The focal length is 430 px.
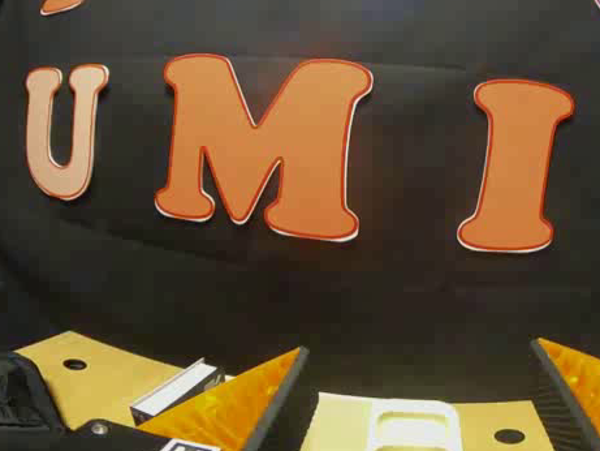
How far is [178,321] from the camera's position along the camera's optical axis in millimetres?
802

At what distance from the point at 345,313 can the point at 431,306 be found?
0.15 meters

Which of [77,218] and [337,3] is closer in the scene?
[337,3]

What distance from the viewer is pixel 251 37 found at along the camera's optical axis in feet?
2.16

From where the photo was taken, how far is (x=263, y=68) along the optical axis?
65.6 centimetres

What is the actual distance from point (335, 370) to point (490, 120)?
56.8 cm

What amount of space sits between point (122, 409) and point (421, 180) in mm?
704

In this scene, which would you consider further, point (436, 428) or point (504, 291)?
point (504, 291)

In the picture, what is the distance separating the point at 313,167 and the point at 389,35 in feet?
0.88

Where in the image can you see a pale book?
[176, 392]

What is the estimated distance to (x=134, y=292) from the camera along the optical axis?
2.652ft

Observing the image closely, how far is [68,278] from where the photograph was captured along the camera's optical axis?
0.86 m

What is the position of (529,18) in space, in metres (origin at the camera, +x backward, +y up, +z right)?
(-0.517, 0.370, 0.351)

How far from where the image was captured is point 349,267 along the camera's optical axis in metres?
0.69

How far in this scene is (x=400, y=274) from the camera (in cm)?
66.3

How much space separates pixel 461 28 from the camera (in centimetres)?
55.3

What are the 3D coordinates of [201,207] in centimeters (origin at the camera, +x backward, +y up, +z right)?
(-73.2, 3.1, -17.6)

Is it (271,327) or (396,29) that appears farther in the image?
(271,327)
